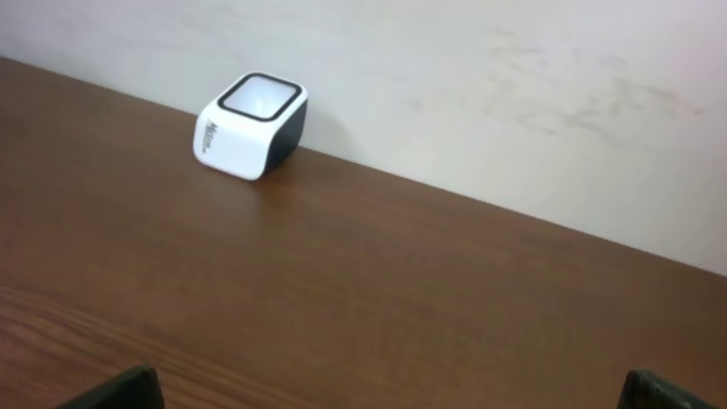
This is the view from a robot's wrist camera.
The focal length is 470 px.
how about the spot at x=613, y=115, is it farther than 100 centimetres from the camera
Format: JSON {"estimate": false}
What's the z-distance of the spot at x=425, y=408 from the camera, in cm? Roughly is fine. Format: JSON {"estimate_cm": 31}
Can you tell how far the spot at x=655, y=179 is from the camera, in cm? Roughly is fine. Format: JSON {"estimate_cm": 55}
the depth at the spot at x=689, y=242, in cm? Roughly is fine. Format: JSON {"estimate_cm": 57}
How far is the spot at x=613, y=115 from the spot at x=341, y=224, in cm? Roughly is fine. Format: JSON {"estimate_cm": 34}
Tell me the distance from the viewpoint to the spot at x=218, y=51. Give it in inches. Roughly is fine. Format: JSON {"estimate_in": 25}
